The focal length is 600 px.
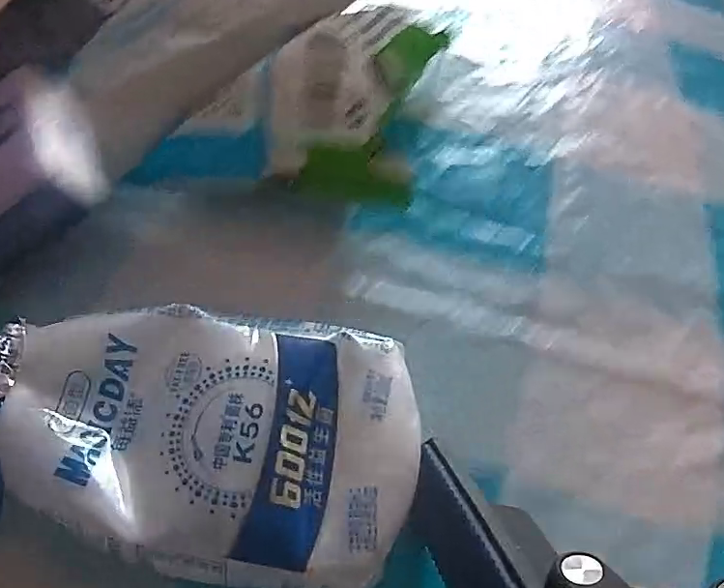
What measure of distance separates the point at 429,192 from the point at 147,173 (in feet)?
0.277

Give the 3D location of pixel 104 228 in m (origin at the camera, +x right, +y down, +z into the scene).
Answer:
(-0.077, -0.020, 0.168)

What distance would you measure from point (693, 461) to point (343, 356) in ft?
0.310

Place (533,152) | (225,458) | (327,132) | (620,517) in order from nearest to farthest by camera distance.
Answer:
1. (225,458)
2. (620,517)
3. (327,132)
4. (533,152)

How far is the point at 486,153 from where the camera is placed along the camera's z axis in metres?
0.188

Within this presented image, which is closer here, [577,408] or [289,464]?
[289,464]

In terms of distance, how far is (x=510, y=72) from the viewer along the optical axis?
0.217 metres

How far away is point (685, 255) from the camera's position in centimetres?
16.5

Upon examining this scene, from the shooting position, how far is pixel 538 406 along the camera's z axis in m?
0.137

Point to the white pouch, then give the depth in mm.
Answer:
[206, 438], 99 mm

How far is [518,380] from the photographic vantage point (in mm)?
141

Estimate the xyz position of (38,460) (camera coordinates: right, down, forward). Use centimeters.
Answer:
(-5.6, 3.0, 9.2)

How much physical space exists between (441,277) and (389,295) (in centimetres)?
1.6

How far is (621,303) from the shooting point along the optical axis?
15.5 centimetres

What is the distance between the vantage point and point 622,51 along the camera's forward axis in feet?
0.759

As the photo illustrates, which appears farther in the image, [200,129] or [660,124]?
[660,124]

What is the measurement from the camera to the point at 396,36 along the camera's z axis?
0.175m

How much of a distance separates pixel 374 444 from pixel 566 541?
0.174 ft
